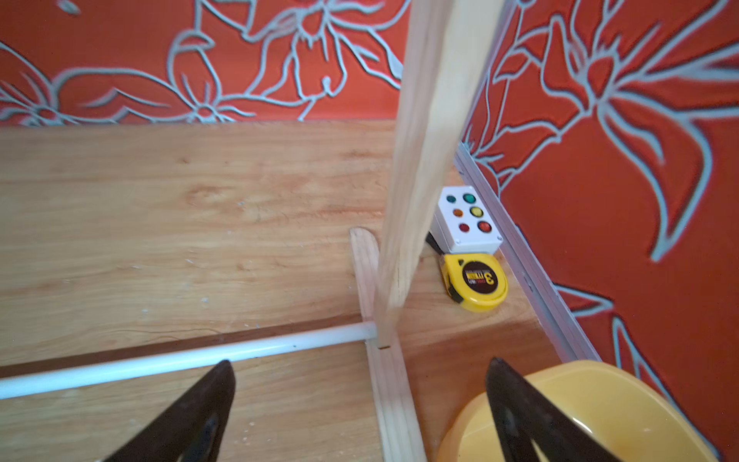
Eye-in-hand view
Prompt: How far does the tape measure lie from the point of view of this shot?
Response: 25.6 cm

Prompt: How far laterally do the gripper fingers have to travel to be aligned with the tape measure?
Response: right 11.1 cm

